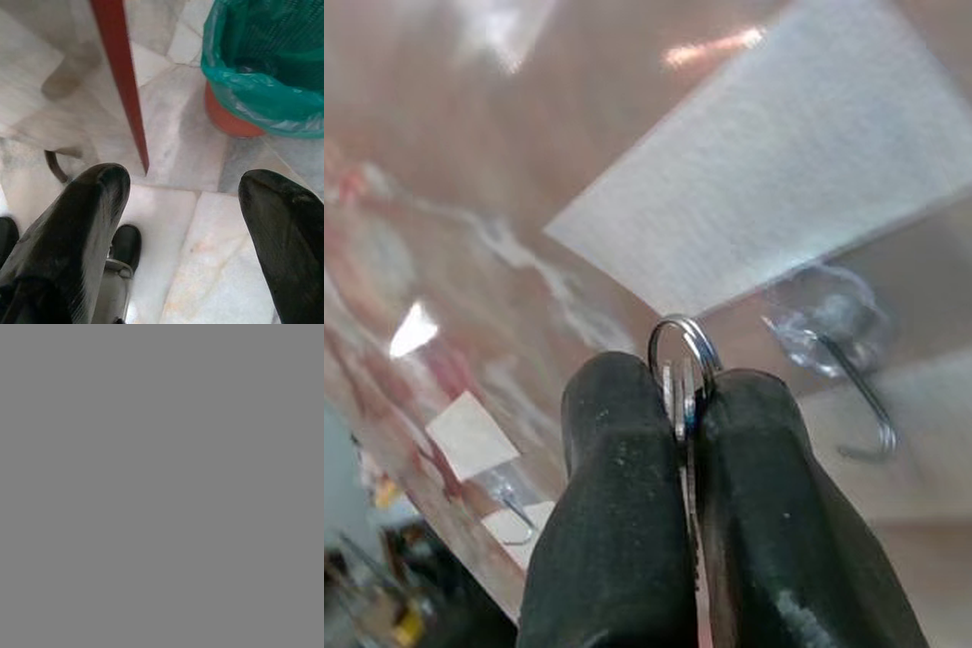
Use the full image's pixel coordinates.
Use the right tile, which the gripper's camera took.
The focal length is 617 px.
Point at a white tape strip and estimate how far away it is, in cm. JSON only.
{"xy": [786, 170], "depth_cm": 9.9}
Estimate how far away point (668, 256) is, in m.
0.128
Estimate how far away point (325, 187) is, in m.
0.222
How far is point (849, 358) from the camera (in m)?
0.113
